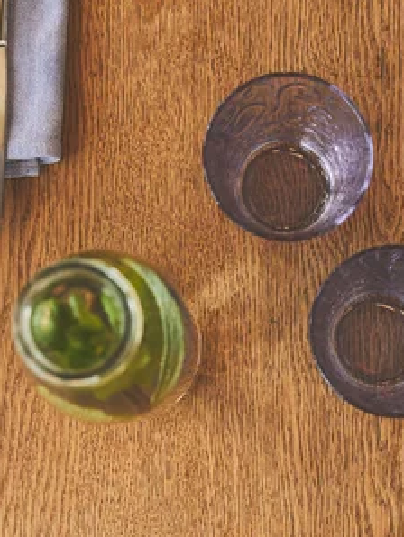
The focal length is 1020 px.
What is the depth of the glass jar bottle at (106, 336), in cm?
62.5
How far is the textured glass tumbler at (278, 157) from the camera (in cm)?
75.0
